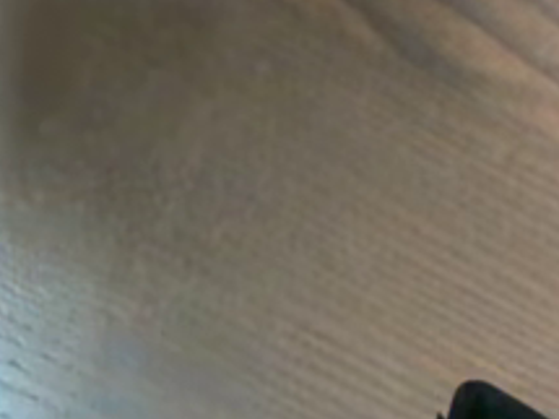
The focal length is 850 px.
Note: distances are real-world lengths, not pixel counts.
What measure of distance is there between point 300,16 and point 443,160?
0.058 m

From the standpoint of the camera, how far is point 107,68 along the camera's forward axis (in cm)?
22.9

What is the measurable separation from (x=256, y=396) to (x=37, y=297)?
0.067 metres

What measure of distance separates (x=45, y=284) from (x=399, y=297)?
0.330ft

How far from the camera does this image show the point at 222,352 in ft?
0.796

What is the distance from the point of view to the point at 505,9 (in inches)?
10.37

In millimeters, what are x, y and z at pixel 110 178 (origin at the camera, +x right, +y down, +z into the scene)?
(-47, -8, 231)

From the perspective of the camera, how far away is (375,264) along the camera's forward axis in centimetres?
25.5

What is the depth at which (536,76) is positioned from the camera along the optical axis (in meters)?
0.267

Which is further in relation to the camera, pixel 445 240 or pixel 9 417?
pixel 445 240

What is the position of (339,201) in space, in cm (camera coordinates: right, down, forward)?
(1.6, -0.3, 25.1)

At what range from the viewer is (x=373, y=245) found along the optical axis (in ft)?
0.834

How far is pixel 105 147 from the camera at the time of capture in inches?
9.06

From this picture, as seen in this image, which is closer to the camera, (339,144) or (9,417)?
(9,417)

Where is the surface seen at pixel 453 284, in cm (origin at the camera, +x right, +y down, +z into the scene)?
(4.8, 2.1, 26.2)

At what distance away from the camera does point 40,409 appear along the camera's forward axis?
0.749 ft

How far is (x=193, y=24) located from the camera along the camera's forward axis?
236 mm

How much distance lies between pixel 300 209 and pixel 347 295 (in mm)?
28

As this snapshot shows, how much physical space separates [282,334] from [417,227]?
0.163 ft

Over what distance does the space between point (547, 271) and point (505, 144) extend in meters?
0.039
